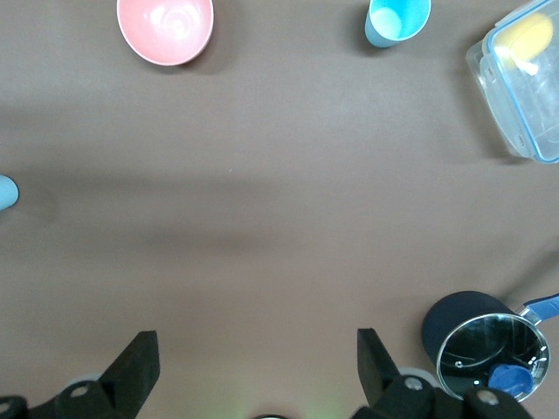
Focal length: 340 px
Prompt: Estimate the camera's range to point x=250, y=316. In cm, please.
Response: 61.6

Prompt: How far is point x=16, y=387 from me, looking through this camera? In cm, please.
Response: 67.0

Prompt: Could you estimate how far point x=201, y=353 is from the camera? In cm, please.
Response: 63.7

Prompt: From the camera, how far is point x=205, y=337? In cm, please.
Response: 62.9

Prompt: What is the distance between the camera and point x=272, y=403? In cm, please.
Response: 65.6

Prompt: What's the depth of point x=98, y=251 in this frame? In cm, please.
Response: 60.0

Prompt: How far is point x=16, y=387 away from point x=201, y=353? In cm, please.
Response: 38.8

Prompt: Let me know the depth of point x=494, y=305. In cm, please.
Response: 54.0

